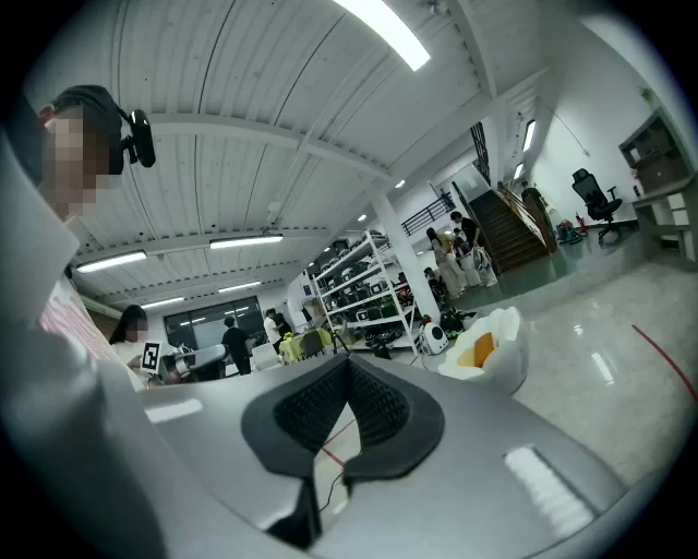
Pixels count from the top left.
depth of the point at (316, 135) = 152 centimeters
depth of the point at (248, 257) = 358 centimeters
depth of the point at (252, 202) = 210 centimeters
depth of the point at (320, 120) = 134 centimeters
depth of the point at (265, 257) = 400 centimeters
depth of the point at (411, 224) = 803 centimeters
